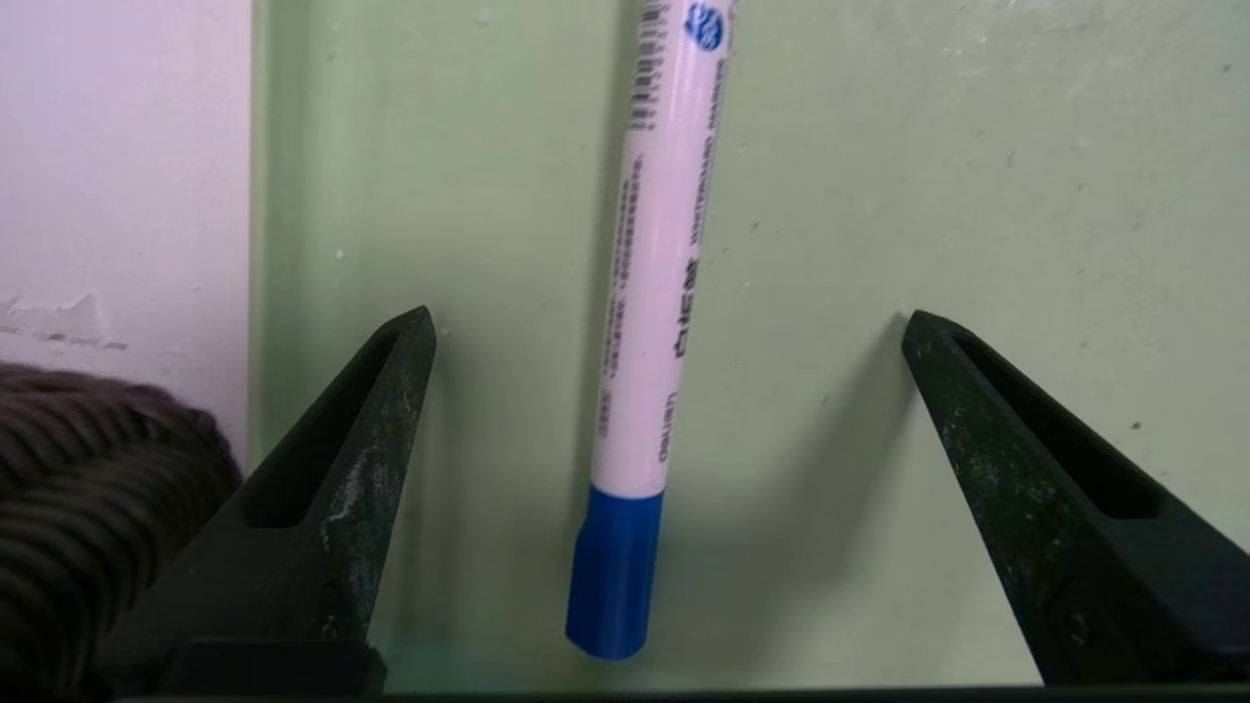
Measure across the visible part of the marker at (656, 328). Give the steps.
Physical span ≈ 1.5 cm
Endpoints: (608, 322), (688, 332)
Span in the image = √((688 - 608)² + (332 - 322)²) = 81 px
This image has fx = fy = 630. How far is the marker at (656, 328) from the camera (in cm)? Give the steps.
Distance from the camera = focal length × physical span / span in the image = 630 × 1.5 / 81 = 11.7 cm
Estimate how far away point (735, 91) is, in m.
0.116
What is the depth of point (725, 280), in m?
0.125
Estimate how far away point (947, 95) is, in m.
0.114
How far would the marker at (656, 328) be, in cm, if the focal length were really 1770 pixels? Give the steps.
Distance from the camera = focal length × physical span / span in the image = 1770 × 1.5 / 81 = 32.8 cm
